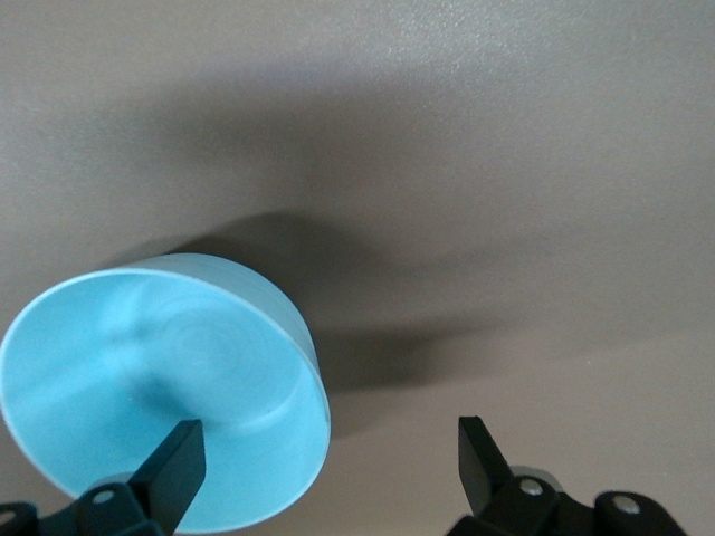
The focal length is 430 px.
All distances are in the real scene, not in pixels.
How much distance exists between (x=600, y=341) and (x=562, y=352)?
0.017 meters

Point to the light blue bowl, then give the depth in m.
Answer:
(156, 390), 0.208 m

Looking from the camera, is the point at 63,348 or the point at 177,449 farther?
the point at 63,348

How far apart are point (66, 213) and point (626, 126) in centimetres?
22.5

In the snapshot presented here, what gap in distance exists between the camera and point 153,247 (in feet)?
0.602

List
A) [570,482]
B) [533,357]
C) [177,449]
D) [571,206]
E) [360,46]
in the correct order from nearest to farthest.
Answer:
[177,449] → [360,46] → [571,206] → [533,357] → [570,482]

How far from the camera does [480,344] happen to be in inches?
7.80

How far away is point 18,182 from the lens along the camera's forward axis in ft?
0.570

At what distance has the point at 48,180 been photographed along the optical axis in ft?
0.567

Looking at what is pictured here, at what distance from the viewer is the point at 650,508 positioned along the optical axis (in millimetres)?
93

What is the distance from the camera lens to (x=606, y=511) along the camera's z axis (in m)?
0.094

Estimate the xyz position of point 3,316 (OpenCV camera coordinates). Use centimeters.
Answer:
(-16.5, 2.2, 19.8)

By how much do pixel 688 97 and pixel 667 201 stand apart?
3.9 cm

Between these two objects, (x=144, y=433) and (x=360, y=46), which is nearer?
(x=360, y=46)

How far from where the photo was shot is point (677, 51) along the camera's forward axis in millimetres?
151

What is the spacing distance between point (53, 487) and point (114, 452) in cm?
8.4

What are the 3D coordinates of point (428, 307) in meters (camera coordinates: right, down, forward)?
(0.030, 0.017, 0.192)

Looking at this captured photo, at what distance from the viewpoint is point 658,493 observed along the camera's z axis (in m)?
0.231
